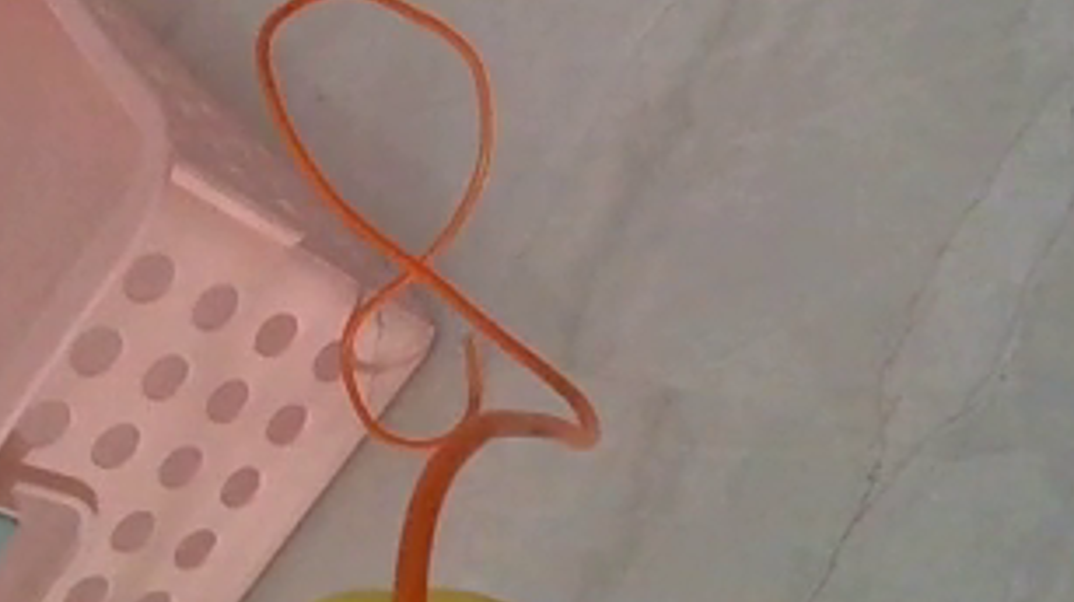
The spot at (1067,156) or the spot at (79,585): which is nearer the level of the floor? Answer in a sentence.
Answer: The one that's lower is the spot at (1067,156).
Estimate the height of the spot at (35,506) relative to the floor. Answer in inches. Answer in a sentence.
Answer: Measured up from the floor, the spot at (35,506) is at 2.6 inches.
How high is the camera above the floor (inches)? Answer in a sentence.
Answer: The camera is 7.8 inches above the floor.
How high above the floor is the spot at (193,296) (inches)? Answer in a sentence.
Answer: Relative to the floor, the height of the spot at (193,296) is 2.5 inches.
